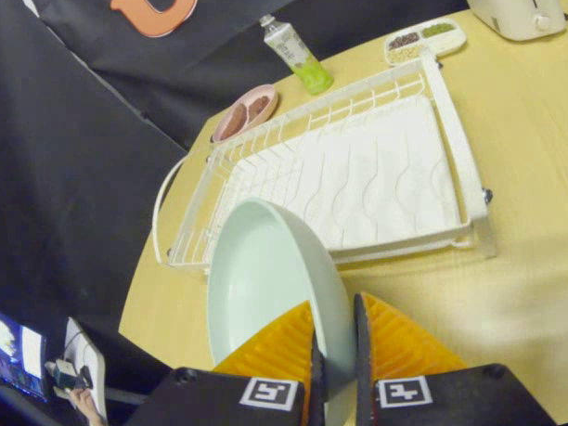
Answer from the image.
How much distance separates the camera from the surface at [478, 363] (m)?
About 0.169 metres.
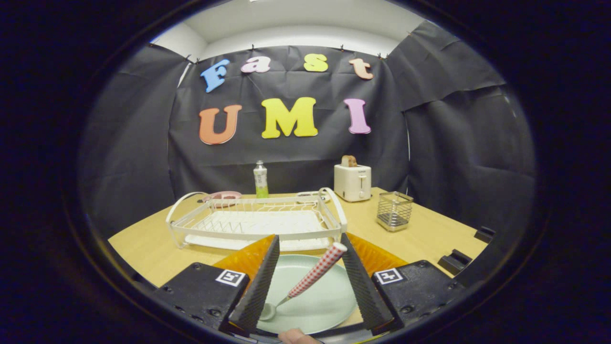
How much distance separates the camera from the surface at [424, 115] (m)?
About 0.727 metres.
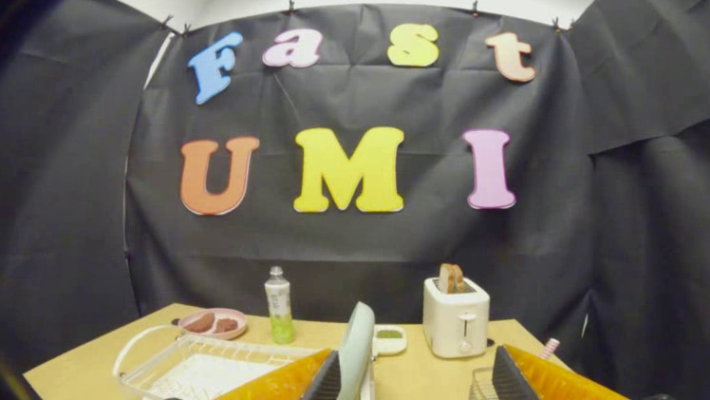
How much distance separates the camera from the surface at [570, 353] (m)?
About 0.775 metres.
